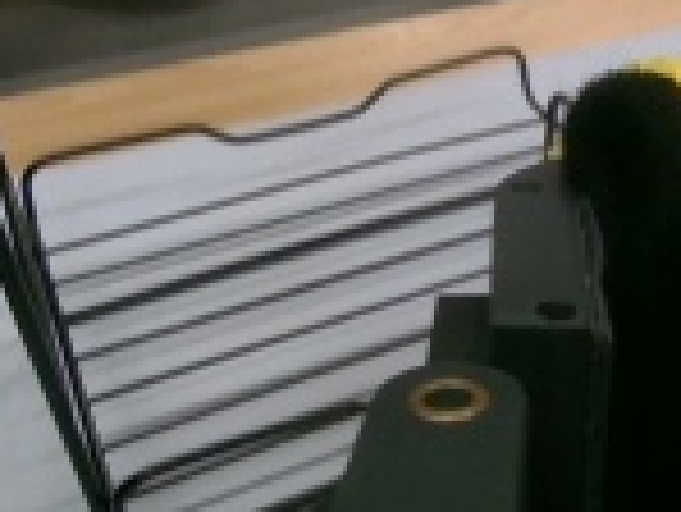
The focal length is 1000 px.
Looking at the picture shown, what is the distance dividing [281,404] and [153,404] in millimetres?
40

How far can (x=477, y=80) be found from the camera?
476 mm

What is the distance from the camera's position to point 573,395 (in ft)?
0.255

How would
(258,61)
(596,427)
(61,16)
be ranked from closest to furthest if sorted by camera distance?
(596,427) < (258,61) < (61,16)

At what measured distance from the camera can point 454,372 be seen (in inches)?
2.97

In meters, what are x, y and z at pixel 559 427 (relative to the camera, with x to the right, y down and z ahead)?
(0.018, 0.014, 0.078)

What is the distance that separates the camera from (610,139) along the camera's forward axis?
93 mm

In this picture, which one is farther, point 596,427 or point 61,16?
point 61,16

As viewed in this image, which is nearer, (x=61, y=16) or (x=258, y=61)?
(x=258, y=61)

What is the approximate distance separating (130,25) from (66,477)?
5.074 ft

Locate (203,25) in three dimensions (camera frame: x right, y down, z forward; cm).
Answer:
(-22.7, -40.0, 175.7)

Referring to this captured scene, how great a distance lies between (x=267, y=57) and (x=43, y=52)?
127.0 centimetres

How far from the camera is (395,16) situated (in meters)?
1.776

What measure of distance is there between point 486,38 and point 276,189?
190mm

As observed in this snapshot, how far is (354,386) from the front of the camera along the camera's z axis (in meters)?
0.337

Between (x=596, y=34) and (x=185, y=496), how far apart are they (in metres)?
0.349

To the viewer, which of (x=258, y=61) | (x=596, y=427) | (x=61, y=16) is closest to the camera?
(x=596, y=427)

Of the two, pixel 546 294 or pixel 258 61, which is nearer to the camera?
pixel 546 294

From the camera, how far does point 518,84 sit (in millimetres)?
470

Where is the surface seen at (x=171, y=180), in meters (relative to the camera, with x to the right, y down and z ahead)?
(-0.067, -0.032, 0.425)

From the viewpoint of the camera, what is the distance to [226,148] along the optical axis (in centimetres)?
44.0

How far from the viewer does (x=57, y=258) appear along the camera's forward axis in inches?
15.45

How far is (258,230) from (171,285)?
0.134 feet
